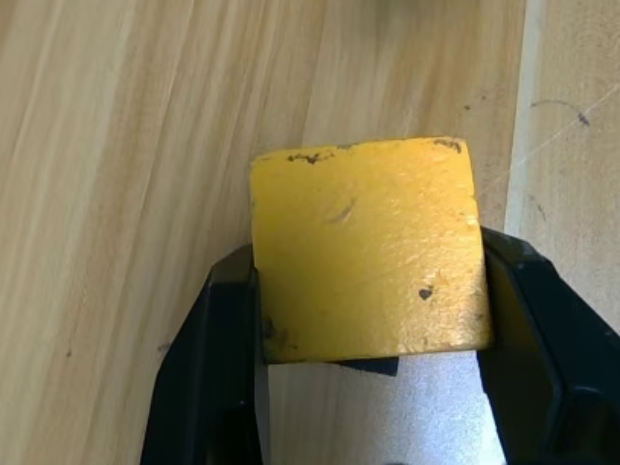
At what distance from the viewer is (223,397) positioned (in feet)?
0.27

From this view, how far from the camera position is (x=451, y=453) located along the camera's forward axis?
0.21 meters

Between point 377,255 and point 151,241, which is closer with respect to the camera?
point 377,255

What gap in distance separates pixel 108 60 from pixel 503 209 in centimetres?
17.0

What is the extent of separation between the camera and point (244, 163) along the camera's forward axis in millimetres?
236

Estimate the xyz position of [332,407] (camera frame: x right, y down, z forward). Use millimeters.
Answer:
(8, 62, 214)

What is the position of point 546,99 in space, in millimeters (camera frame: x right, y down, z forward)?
(91, -51, 236)

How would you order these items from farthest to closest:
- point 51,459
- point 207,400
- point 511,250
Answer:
point 51,459 → point 511,250 → point 207,400

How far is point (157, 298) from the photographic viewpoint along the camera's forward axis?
0.739 feet

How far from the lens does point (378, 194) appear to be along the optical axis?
0.11 m

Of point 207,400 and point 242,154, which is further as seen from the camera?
point 242,154

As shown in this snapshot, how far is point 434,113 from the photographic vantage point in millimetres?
237

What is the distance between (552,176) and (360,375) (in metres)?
0.10

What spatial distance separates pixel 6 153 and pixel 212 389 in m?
0.20

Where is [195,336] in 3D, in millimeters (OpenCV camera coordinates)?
(-18, 16, 93)

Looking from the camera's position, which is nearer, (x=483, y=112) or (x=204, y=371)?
(x=204, y=371)

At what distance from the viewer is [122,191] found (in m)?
0.24

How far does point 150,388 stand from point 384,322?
0.460ft

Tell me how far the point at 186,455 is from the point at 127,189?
179 millimetres

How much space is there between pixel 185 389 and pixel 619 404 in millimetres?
57

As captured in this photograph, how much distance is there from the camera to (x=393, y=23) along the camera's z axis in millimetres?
246

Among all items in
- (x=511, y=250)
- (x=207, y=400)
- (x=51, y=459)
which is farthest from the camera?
(x=51, y=459)

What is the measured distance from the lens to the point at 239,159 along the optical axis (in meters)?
0.24
